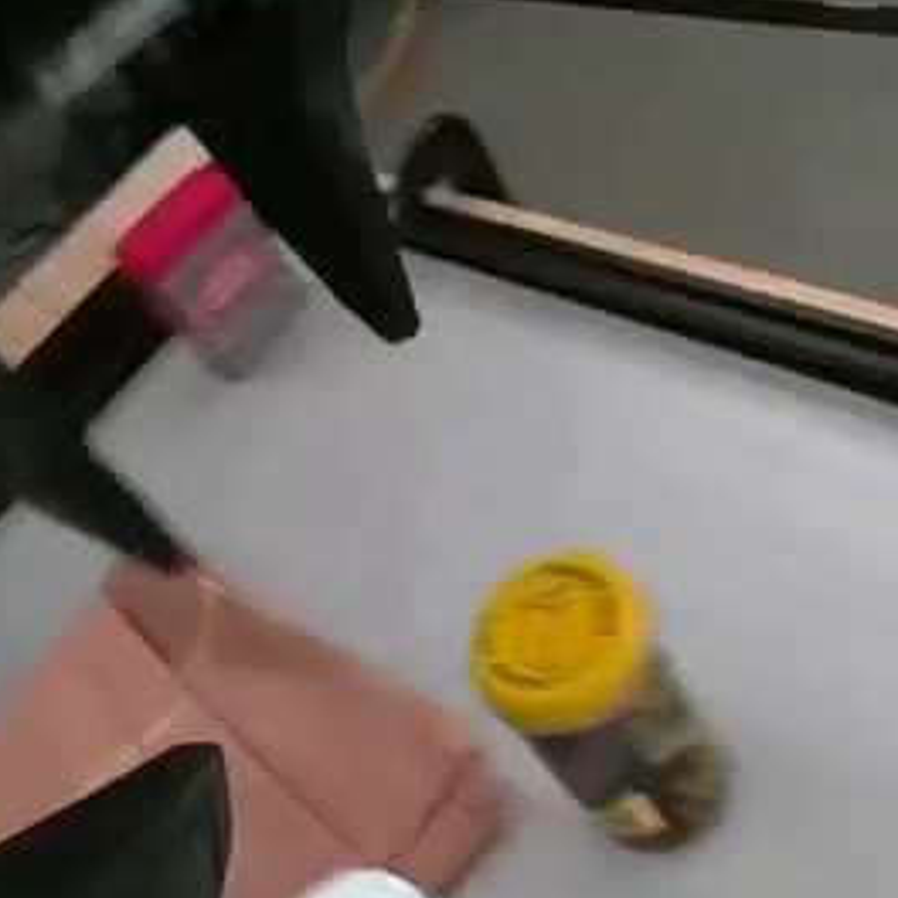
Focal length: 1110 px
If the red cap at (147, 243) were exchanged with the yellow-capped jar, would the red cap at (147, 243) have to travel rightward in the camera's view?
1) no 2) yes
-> 2)
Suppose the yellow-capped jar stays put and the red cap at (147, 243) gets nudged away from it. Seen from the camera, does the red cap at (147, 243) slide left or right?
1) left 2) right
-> 1)
